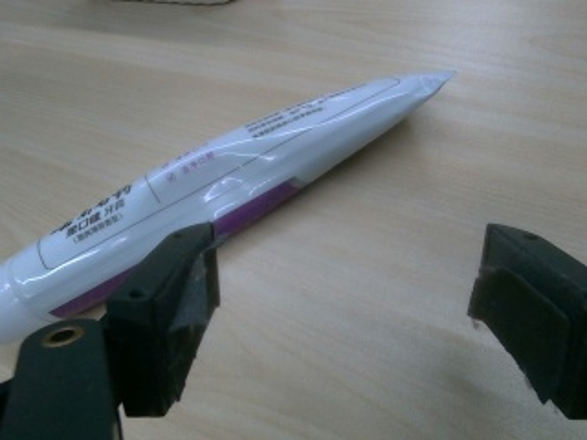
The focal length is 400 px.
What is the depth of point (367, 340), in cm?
13.2
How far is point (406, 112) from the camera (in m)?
0.158
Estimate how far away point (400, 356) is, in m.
0.128
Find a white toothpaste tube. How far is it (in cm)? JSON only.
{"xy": [230, 178], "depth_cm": 15.1}
